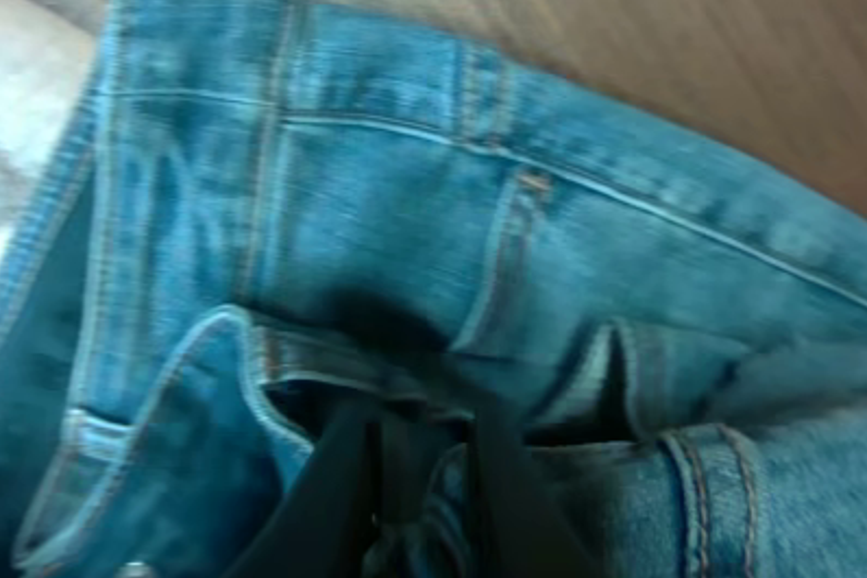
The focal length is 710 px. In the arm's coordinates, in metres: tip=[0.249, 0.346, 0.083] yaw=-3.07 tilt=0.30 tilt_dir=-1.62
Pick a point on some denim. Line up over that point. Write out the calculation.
Denim: at (347, 210)
Going straight down, the gripper lands at: (411, 264)
Offset right in the image ≈ -0.017 m
Offset up in the image ≈ 0.014 m
Image right, in the arm's axes = (cos(yaw), sin(yaw)) = (cos(-3.07), sin(-3.07)) = (-0.997, -0.072)
Image up, in the arm's axes = (-sin(yaw), cos(yaw)) = (0.072, -0.997)
Move = offset right * image right + offset up * image up = -0.017 * (-0.997, -0.072) + 0.014 * (0.072, -0.997) = (0.018, -0.013) m
New position = tip + move = (0.249, 0.346) + (0.018, -0.013) = (0.267, 0.333) m
Length of the move = sqrt(0.018^2 + (-0.013)^2) = 0.022 m
Lined up to begin with (within 0.02 m)? 0.022 >= 0.02, so no
